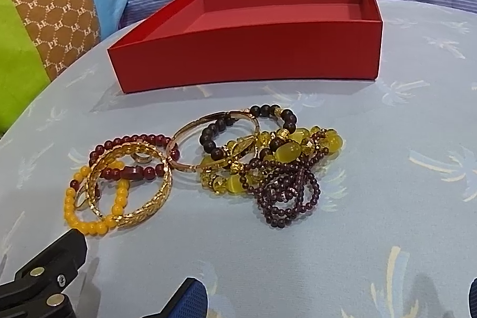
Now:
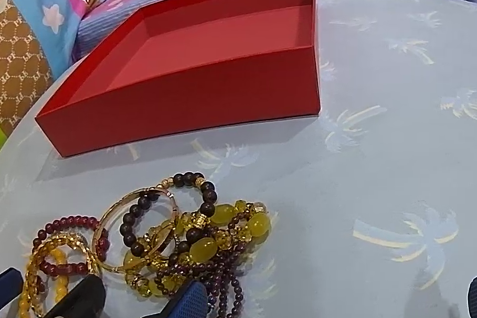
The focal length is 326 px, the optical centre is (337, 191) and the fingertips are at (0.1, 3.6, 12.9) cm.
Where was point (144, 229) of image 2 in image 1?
[222, 143]
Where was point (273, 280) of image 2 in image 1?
[344, 185]
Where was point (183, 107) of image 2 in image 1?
[261, 56]
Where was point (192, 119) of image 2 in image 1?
[263, 70]
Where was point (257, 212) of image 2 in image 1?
[331, 135]
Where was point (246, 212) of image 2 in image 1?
[322, 133]
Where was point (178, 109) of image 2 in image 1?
[256, 57]
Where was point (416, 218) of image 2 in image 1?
[457, 155]
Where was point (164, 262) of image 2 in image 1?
[243, 166]
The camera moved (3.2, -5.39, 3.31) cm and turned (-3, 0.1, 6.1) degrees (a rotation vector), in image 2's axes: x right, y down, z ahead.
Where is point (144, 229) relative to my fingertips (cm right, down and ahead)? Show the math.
Match in image 1: (222, 143)
Lens distortion: too large to triangulate
Depth by eye ≈ 16.4 cm
Right of the camera ≈ -11.2 cm
Down from the camera ≈ 2.2 cm
Offset = (right, down, depth) - fingertips = (-11.2, 2.2, 16.4) - (0.1, 3.6, 12.9) = (-11.3, -1.4, 3.5) cm
If I closed now, would that point be between the fingertips? no
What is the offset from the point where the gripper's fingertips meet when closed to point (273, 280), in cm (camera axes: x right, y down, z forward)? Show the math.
Match in image 1: (344, 185)
Lens distortion: small
Without the rotation = (344, 185) rotated by (3, -0.1, -6.1) degrees = (342, 167)
Disparity in y = 167 - 280 = -113 px
Pixels from centre = 167 - 191 = -24 px
Depth = (focal length · move down - pixels from centre · move ahead) / disparity = (326 · (-5.39) - (-24) · 3.31) / (-113) = (-1757.14 - (-79.44)) / (-113) = -1677.7 / (-113) = 14.8 cm
Right of the camera ≈ -3.1 cm
Down from the camera ≈ 4.2 cm
Offset = (right, down, depth) - fingertips = (-3.1, 4.2, 14.8) - (0.1, 3.6, 12.9) = (-3.2, 0.6, 1.9) cm
If I closed now, would that point be between the fingertips? no
